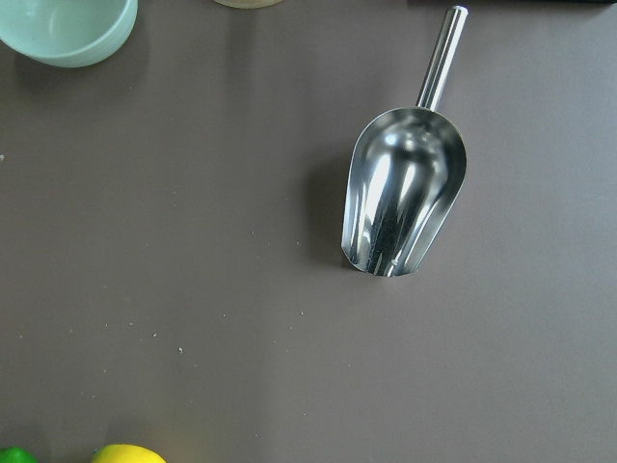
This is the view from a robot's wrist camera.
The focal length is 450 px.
[INFO] range to the surface at (271, 121) (inches): 17
[INFO] range to the surface at (358, 314) (inches): 16
[INFO] range to the surface at (26, 32) (inches): 16
[INFO] range to the surface at (33, 437) (inches): 15
[INFO] range to the surface at (469, 372) (inches): 15
[INFO] range to the surface at (527, 155) (inches): 16
